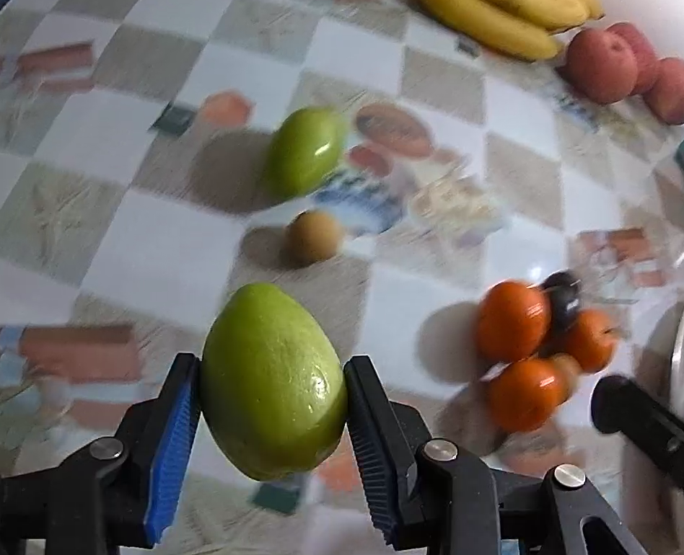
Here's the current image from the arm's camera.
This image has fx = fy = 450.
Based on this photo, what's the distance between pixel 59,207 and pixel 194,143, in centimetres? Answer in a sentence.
Pixel 59,207 and pixel 194,143 are 8.2 centimetres apart.
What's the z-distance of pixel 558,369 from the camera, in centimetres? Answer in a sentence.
Measured from the camera, pixel 558,369 is 21.1 centimetres away.
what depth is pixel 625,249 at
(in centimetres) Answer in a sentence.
The depth of pixel 625,249 is 28.8 centimetres.
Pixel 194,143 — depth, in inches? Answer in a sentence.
Pixel 194,143 lies at roughly 8.9 inches from the camera.
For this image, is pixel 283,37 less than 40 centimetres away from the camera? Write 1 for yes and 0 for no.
1
